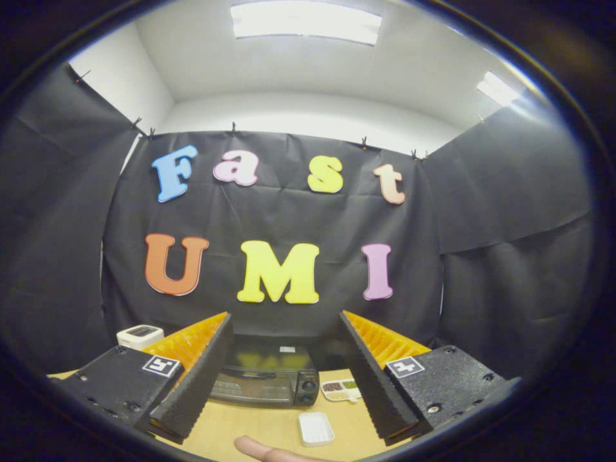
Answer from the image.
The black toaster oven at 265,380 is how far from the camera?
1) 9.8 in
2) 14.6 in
2) 14.6 in

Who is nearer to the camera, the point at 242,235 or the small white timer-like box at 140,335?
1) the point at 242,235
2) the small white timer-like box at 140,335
2) the small white timer-like box at 140,335

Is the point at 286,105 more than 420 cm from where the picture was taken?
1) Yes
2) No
2) No

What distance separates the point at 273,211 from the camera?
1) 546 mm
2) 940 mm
2) 940 mm

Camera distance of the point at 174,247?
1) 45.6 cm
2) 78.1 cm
2) 78.1 cm

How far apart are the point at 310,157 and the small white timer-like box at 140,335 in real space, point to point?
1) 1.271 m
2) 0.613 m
1) 1.271 m

